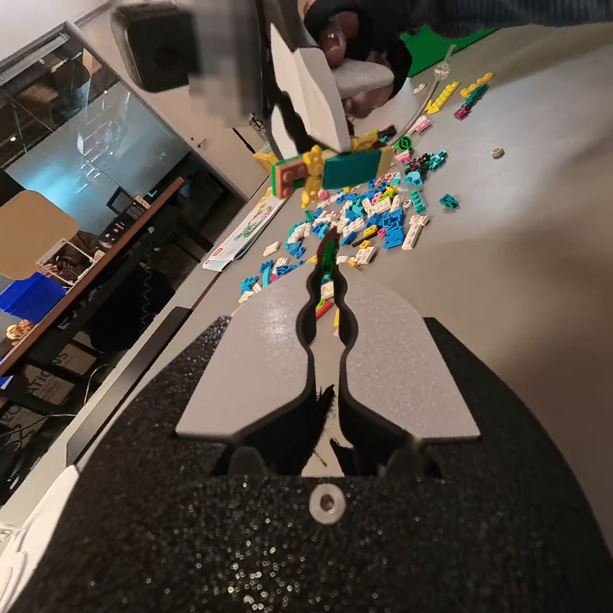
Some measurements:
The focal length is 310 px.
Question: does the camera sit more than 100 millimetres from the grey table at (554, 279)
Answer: Yes

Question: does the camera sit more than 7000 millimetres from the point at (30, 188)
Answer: No

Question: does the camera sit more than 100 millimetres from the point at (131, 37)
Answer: Yes

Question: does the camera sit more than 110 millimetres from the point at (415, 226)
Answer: Yes

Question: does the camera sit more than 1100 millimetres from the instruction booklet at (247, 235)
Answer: No

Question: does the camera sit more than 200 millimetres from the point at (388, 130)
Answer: Yes

